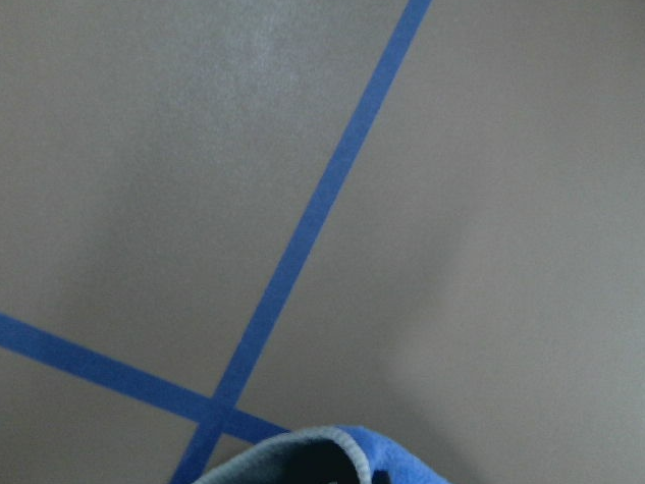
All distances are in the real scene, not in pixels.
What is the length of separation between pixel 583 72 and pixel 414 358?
0.19m

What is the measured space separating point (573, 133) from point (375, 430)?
0.618 feet

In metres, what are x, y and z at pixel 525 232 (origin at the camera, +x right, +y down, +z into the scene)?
(0.104, -0.005, 0.242)

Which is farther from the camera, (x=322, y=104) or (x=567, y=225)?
(x=567, y=225)

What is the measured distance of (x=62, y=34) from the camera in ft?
0.55

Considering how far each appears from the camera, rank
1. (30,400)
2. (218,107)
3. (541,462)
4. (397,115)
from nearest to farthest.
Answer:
(30,400) < (218,107) < (397,115) < (541,462)

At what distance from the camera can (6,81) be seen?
162 mm

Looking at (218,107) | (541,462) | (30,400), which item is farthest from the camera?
(541,462)

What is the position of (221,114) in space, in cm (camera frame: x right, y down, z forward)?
(-4.0, -5.1, 18.8)

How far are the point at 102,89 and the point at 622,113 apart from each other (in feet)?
0.90

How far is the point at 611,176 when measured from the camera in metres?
0.27

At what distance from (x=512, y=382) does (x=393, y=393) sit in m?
0.07

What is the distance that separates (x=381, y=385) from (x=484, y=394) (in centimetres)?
5.7

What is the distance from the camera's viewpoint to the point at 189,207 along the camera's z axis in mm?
182

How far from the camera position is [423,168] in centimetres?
22.1

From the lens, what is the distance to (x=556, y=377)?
0.25m

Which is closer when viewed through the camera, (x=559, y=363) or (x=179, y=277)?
(x=179, y=277)

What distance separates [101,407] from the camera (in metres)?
0.17

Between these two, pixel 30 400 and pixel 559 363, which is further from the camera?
pixel 559 363

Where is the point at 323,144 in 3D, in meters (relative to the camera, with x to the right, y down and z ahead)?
(0.000, -0.042, 0.204)

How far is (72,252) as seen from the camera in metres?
0.17

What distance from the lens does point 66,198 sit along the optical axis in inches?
6.59

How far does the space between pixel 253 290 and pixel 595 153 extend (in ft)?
0.68
